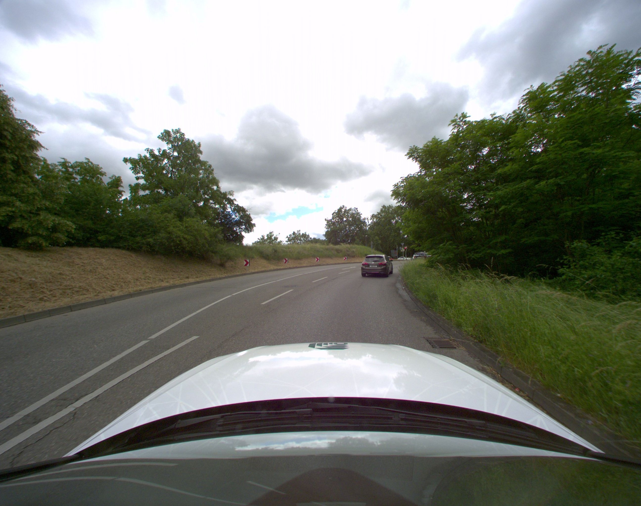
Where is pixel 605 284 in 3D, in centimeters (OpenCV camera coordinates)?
(528, 62, 452)

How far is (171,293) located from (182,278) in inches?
192

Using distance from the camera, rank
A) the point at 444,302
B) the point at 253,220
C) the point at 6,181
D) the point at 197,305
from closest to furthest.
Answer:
the point at 444,302, the point at 197,305, the point at 6,181, the point at 253,220

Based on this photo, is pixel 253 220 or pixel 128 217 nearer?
pixel 128 217

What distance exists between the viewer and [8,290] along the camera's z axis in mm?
6917

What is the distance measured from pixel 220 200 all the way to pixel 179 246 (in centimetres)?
695

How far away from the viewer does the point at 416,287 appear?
7396mm

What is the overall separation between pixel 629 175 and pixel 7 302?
15270 mm

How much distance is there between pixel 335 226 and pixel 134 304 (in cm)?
6577

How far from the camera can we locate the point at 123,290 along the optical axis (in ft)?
29.6

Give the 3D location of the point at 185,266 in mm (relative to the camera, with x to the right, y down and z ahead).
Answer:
(-9073, 984, 15584)

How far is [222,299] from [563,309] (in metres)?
8.50

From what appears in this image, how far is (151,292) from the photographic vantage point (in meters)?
9.53

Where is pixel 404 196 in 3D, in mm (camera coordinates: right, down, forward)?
(2888, -1975, 8668)

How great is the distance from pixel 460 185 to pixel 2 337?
1171 centimetres

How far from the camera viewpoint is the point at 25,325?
5.17 meters

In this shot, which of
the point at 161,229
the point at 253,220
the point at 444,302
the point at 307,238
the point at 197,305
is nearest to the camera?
the point at 444,302

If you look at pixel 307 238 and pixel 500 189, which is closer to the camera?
pixel 500 189

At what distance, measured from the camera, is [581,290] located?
483 cm

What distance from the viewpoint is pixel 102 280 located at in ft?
32.3

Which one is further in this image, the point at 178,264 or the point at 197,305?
the point at 178,264

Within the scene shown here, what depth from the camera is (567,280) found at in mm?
4981

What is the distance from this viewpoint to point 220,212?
26818 mm
